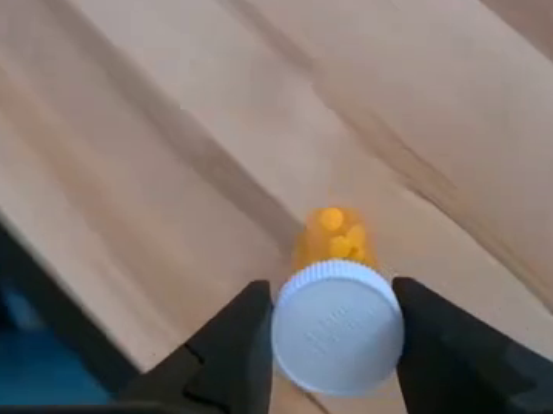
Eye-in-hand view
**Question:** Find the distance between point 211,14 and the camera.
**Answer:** roughly 17.1 cm

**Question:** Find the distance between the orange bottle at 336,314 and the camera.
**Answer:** roughly 8.9 cm

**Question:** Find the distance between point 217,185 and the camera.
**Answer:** roughly 18.0 cm

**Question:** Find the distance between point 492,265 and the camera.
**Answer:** roughly 15.2 cm

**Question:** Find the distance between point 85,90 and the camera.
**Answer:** roughly 19.3 cm

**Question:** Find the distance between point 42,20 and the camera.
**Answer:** roughly 19.5 cm

